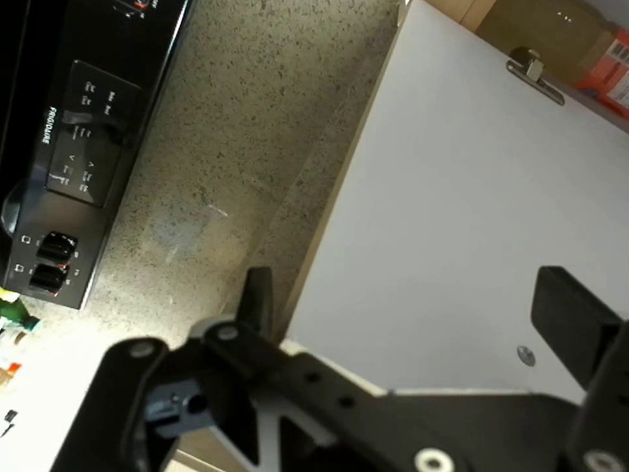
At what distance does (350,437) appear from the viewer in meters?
0.075

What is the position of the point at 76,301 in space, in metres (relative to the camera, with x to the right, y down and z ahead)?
(-0.392, 0.109, 0.795)

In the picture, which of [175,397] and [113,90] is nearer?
[175,397]

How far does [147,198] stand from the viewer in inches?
32.24

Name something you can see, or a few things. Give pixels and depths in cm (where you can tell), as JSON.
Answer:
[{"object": "swung-out door", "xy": [438, 210]}, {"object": "speckled backsplash", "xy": [208, 164], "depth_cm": 79.5}]

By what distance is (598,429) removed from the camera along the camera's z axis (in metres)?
0.076

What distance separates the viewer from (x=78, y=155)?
0.680 meters

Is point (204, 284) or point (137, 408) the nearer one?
point (137, 408)

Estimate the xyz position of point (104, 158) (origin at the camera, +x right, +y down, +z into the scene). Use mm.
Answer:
(-300, -111, 689)

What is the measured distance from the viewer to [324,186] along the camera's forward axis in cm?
81.2

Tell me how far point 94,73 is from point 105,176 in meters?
0.147

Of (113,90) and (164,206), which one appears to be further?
(164,206)

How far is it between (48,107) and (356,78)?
43.4cm

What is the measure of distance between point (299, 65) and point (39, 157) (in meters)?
0.394

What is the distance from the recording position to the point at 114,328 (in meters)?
0.935

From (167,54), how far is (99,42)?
8.2cm

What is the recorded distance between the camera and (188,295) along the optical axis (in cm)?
90.3

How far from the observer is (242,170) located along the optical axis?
0.801 meters
